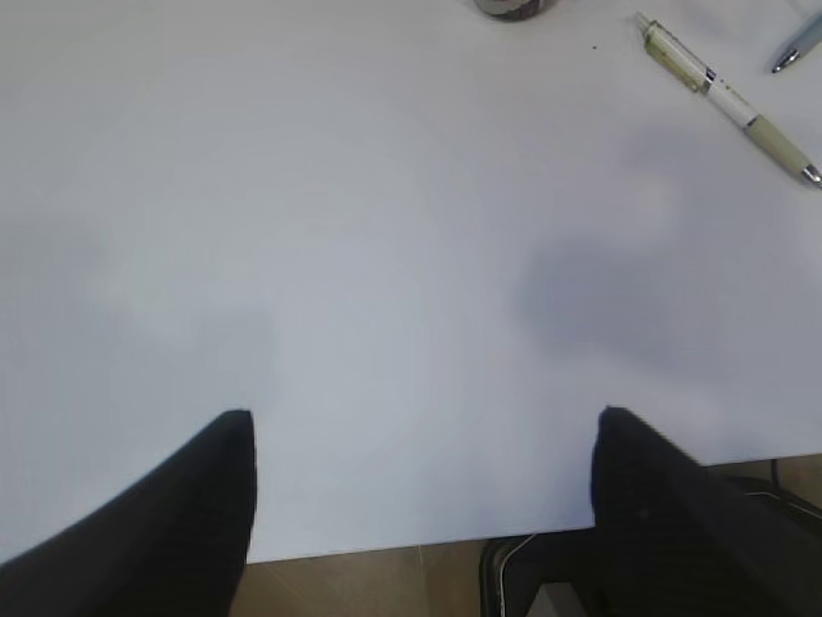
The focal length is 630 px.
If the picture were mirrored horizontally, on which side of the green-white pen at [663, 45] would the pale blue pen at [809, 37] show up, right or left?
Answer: Left.
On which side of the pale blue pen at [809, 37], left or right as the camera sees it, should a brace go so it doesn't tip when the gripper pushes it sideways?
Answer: Right.
